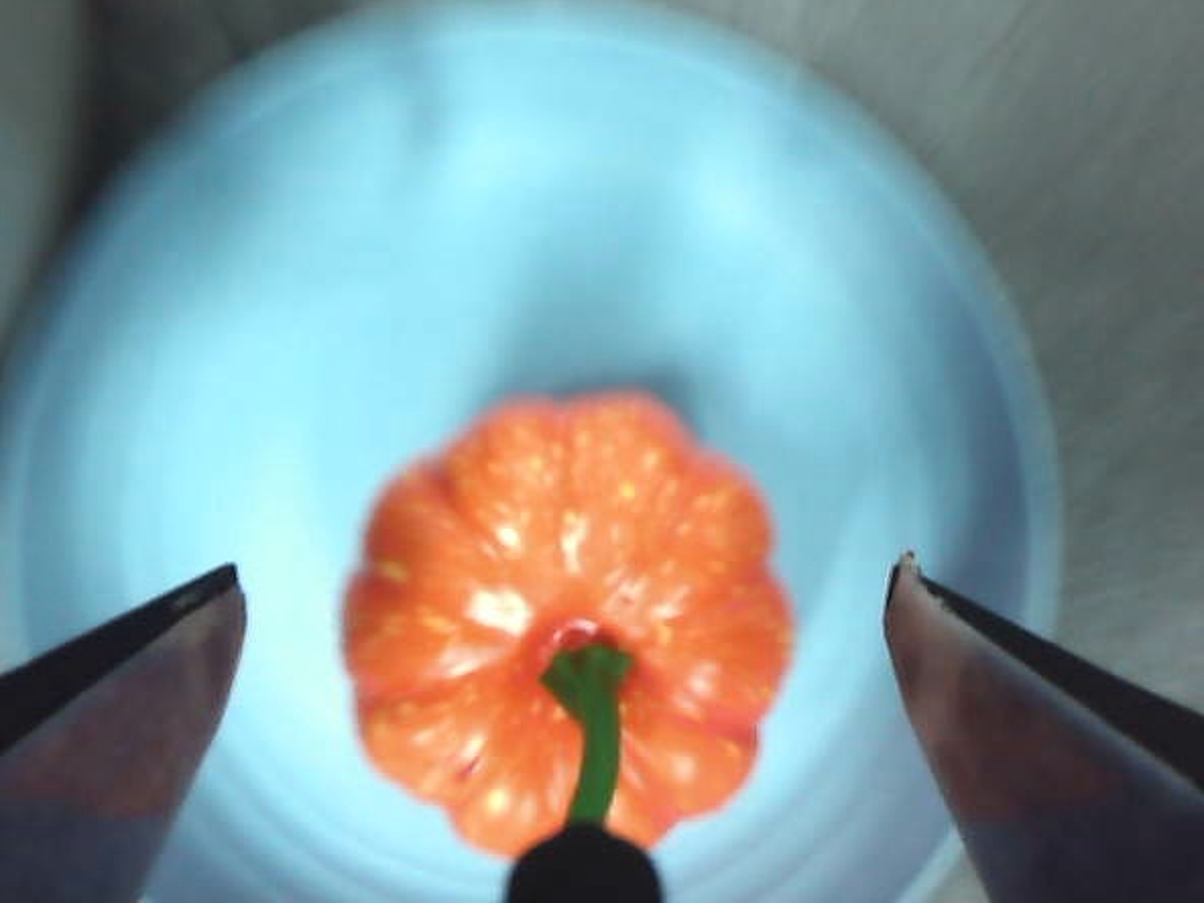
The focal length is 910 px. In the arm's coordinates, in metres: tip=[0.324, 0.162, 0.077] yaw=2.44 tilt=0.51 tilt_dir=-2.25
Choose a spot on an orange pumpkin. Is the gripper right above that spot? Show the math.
Orange pumpkin: pixel (572, 621)
Spot straight below the gripper: (569, 586)
Gap right in the picture ≈ 0.000 m
Gap up in the picture ≈ -0.005 m
Picture right, in the arm's axes = (cos(yaw), sin(yaw)) = (cos(2.44), sin(2.44)) = (-0.764, 0.645)
Picture up, in the arm's axes = (-sin(yaw), cos(yaw)) = (-0.645, -0.764)
Move = gap right × picture right + gap up × picture up = 0.000 × (-0.764, 0.645) + (-0.005) × (-0.645, -0.764) = (0.003, 0.004) m
Target = tip + move = (0.324, 0.162) + (0.003, 0.004) = (0.327, 0.166) m
Distance to move = √(0.003² + 0.004²) = 0.005 m
Lined up (within 0.02 m)? 0.005 < 0.02, so yes
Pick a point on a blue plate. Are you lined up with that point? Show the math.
Blue plate: pixel (513, 192)
Spot straight below the gripper: (569, 586)
Gap right in the picture ≈ -0.014 m
Gap up in the picture ≈ 0.082 m
Picture right, in the arm's axes = (cos(yaw), sin(yaw)) = (cos(2.44), sin(2.44)) = (-0.764, 0.645)
Picture up, in the arm's axes = (-sin(yaw), cos(yaw)) = (-0.645, -0.764)
Move = gap right × picture right + gap up × picture up = -0.014 × (-0.764, 0.645) + 0.082 × (-0.645, -0.764) = (-0.042, -0.072) m
Target = tip + move = (0.324, 0.162) + (-0.042, -0.072) = (0.282, 0.090) m
Distance to move = √((-0.042)² + (-0.072)²) = 0.083 m
Lined up (within 0.02 m)? 0.083 ≥ 0.02, so no
